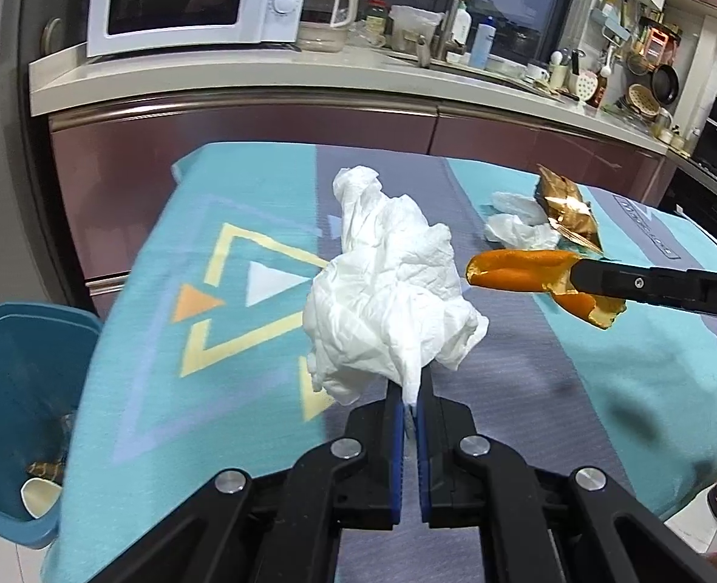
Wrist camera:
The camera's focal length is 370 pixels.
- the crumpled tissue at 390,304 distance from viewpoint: 11.5 cm
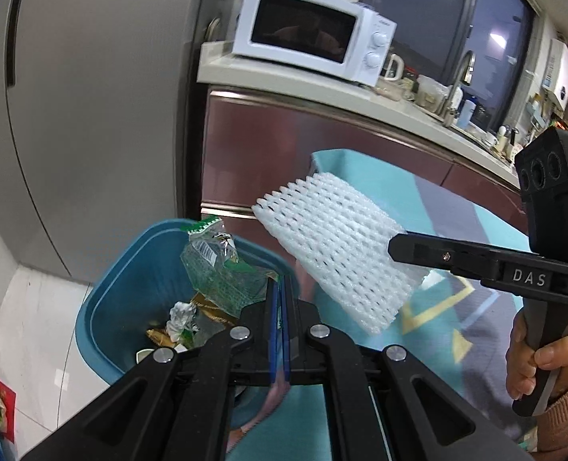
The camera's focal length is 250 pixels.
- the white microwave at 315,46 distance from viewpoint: 54.8 cm
